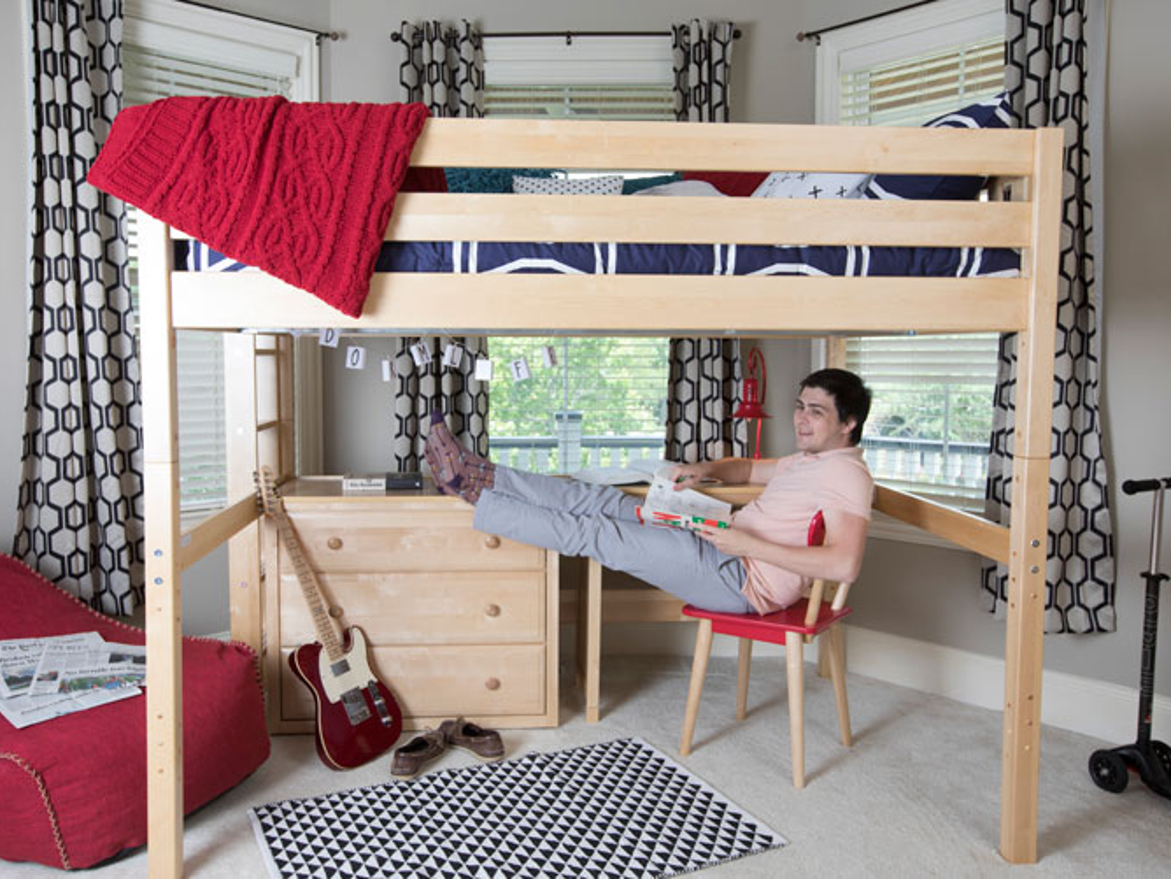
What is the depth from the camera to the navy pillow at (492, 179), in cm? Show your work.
Edge pixels: (445, 176), (551, 176)
Physical size across the line of sight ~ 30.6 cm
Size in pixels = 551 - 445 = 106 px
Focal length ~ 930 px
Depth = focal length * physical size / size in pixels = 930 * 30.6 / 106 = 268.5 cm
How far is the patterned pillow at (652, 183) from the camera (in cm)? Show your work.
Edge pixels: (622, 186), (684, 180)
Physical size across the line of sight ~ 21.1 cm
Size in pixels = sqrt((684 - 622)**2 + (186 - 180)**2) = 62 px
Depth = focal length * physical size / size in pixels = 930 * 21.1 / 62 = 316.5 cm
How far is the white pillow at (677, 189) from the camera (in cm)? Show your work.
Edge pixels: (631, 193), (723, 194)
Physical size across the line of sight ~ 25.0 cm
Size in pixels = sqrt((723 - 631)**2 + (194 - 193)**2) = 92 px
Depth = focal length * physical size / size in pixels = 930 * 25.0 / 92 = 252.7 cm
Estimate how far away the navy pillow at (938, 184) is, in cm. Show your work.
Edge pixels: (868, 180), (1015, 122)
Physical size across the line of sight ~ 37.1 cm
Size in pixels = sqrt((1015 - 868)**2 + (180 - 122)**2) = 158 px
Depth = focal length * physical size / size in pixels = 930 * 37.1 / 158 = 218.4 cm
